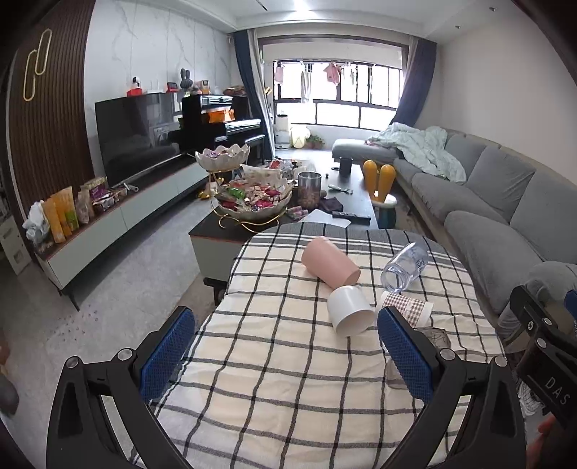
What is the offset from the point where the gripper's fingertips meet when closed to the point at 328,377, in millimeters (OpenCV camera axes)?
(61, 154, 142)

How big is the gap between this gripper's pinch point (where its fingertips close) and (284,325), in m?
0.243

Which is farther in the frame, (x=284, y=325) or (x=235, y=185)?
(x=235, y=185)

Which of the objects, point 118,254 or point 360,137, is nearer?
point 118,254

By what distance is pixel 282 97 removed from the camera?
149.47 inches

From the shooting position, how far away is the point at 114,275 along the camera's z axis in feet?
3.757

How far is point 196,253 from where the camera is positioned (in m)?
0.814

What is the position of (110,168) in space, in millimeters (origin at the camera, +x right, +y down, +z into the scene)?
(-1332, -582, 1211)

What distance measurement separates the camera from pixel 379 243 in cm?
54.7

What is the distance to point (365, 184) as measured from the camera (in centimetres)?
124.8

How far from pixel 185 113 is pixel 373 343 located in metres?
2.620

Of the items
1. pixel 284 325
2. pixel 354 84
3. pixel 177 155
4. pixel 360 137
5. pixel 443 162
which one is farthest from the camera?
pixel 360 137

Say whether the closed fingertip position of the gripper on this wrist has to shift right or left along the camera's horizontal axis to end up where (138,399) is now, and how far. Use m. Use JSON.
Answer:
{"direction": "left", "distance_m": 0.042}

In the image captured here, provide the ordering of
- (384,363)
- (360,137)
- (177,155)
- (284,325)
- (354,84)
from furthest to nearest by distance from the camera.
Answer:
(360,137) → (354,84) → (177,155) → (284,325) → (384,363)

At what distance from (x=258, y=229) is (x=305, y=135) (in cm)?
423.4

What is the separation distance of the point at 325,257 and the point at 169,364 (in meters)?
0.362

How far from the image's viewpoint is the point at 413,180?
5.098 ft

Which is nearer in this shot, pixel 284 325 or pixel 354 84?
pixel 284 325

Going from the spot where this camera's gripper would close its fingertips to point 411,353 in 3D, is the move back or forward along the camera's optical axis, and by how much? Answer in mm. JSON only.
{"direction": "back", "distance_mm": 62}

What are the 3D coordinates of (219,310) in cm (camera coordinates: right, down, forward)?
(-12.0, 11.8, 37.7)

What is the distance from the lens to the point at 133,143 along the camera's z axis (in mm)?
1393

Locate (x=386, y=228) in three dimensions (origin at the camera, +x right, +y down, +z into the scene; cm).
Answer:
(72.0, -12.2, 147.5)

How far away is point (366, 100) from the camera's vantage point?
3586mm

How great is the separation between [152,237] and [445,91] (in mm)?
4044

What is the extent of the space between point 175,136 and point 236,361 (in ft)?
7.796

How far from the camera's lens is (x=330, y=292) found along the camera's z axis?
414 mm

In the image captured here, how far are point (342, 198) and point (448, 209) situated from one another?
687 millimetres
